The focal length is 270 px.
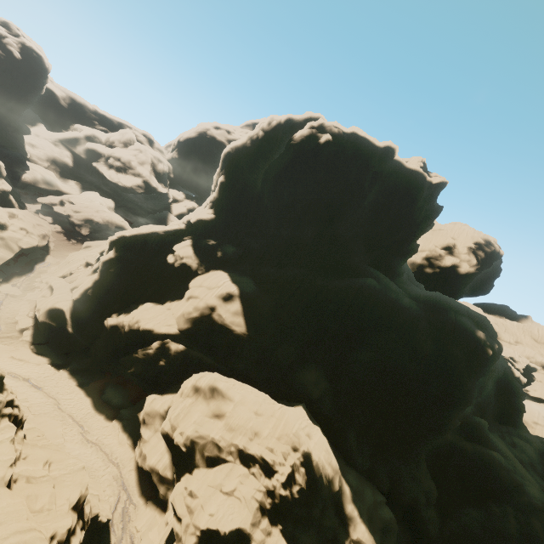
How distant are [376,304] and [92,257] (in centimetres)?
4785

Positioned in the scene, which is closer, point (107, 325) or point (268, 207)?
point (107, 325)

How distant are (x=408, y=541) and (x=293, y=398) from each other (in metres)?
16.9

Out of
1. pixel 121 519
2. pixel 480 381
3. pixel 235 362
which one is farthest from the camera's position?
pixel 480 381

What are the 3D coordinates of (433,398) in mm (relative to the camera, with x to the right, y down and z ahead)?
(17081, 13385, 28844)

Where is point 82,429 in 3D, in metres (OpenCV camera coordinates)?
(-18.81, 15.62, 26.94)

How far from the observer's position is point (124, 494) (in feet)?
74.9

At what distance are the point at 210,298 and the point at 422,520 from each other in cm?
3189

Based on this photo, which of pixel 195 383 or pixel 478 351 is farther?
pixel 478 351

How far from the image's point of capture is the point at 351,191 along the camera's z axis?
37281mm

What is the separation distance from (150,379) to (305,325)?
754 inches

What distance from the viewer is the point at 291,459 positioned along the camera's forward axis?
20.2 m

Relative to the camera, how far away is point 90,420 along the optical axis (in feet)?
92.8

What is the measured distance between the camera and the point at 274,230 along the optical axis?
4266 centimetres

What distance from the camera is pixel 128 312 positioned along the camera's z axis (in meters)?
33.0

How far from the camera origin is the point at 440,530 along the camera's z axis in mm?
27125

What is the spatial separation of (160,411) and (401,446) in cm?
2595

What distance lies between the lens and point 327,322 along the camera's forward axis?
3556 centimetres

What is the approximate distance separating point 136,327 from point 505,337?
93.1 metres

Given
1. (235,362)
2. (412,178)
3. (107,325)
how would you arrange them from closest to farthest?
(235,362) < (107,325) < (412,178)

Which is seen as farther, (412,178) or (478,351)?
(412,178)

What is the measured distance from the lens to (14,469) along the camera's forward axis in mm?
13031

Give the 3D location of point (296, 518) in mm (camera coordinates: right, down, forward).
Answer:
(1705, 17376, 19141)
